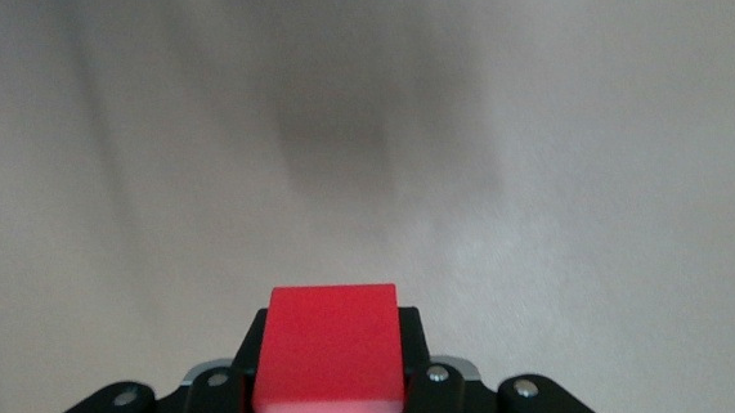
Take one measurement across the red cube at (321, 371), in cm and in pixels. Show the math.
Physical span ~ 3.5 cm
Opposite edges: (256, 371), (403, 371)
Span in the image = 403 - 256 = 147 px
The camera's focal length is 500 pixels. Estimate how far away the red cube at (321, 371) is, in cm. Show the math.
Distance from the camera = focal length * physical span / span in the image = 500 * 3.5 / 147 = 11.9 cm
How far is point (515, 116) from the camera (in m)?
0.233
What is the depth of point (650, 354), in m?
0.239
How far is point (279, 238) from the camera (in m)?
0.255
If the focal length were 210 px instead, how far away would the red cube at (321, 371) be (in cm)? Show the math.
Distance from the camera = focal length * physical span / span in the image = 210 * 3.5 / 147 = 5.0 cm
